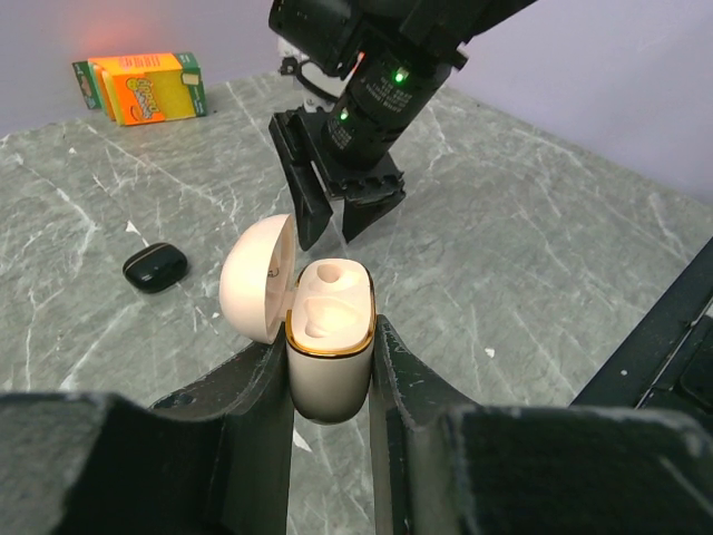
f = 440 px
### Find the depth of pixel (598,77). Reply in plain English.
64.0cm from the camera.

### how much behind pixel (538,305) is pixel (455,135)
Reply in plain English.
It's 24.0cm deeper.

### How far off is pixel (645,31) from whoever took this picture? Reply in plain English.
57.4cm, roughly.

### I need to know: is pixel (689,155) over 79cm from the camera? Reply YES or NO.
NO.

### Which is further into the scene, pixel (87,57) or pixel (612,295)? Reply in plain English.
Pixel (87,57), by depth.

### How far from pixel (538,305) is pixel (87,57)? Reply in plain English.
Roughly 66.7cm in a straight line.

